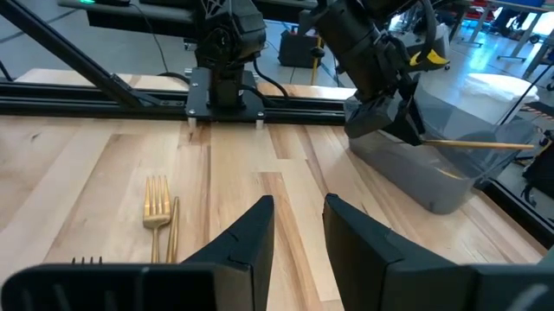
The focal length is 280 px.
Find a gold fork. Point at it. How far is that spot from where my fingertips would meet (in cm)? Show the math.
Where the fingertips would meet: at (302, 204), depth ≈ 10.9 cm
Gold fork: at (157, 218), depth ≈ 27.8 cm
Ahead = object depth - fingertip depth = 27.8 - 10.9 = 16.9 cm
Right of the fingertips ≈ -12.8 cm
Down from the fingertips ≈ 4.3 cm
Straight-line distance = sqrt(ahead^2 + right^2 + down^2) = sqrt(16.9^2 + (-12.8)^2 + 4.3^2) = 21.6 cm
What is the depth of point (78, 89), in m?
0.443
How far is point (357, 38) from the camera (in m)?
0.315
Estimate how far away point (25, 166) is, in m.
0.320
